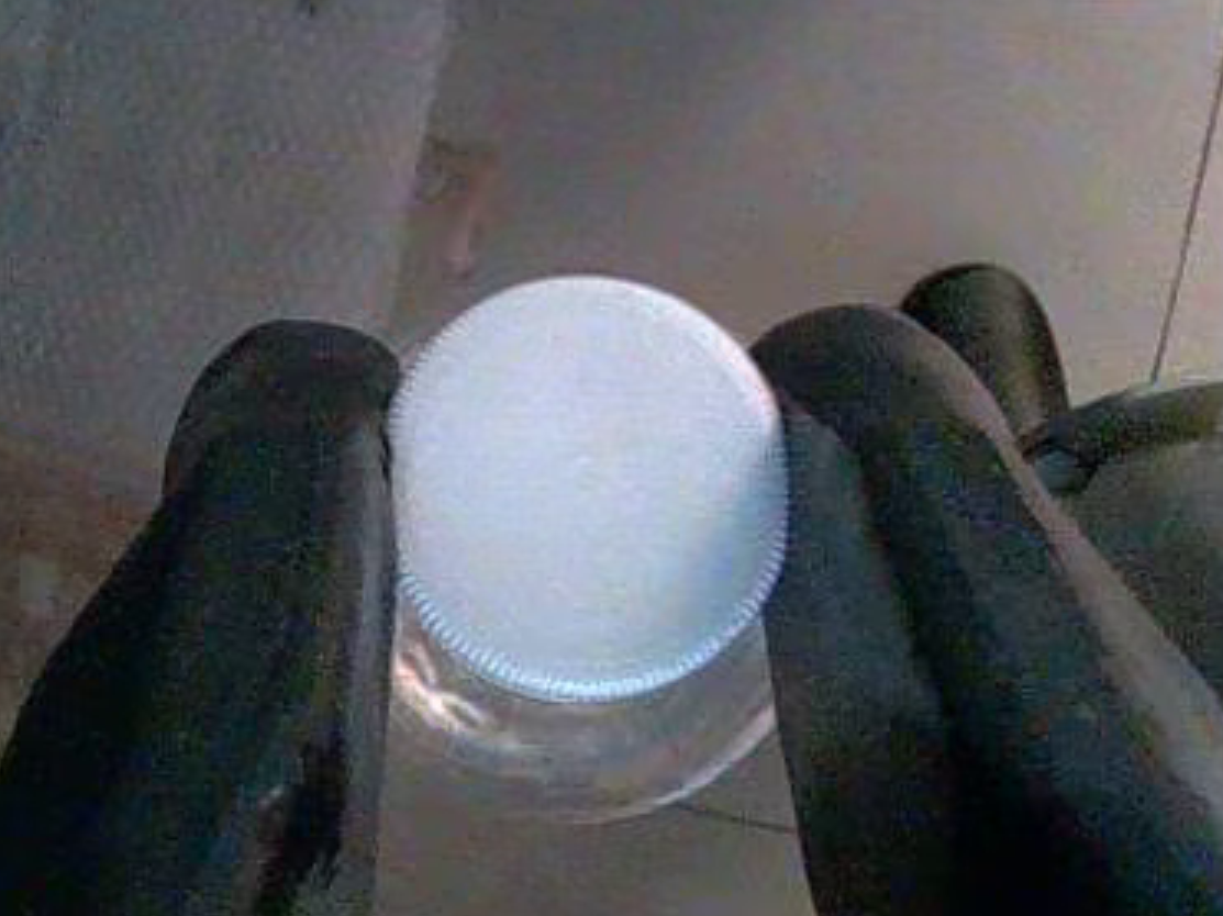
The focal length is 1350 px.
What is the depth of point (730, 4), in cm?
60.2
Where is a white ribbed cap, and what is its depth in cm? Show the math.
Position in the image: (588, 433)
Endpoints: (576, 277), (604, 701)
Span in the image = sqrt((604 - 576)^2 + (701 - 277)^2) = 425 px
Real span ≈ 2.8 cm
Distance = focal length * real span / span in the image = 1350 * 2.8 / 425 = 8.9 cm
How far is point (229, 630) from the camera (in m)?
0.064
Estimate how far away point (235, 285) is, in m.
0.649
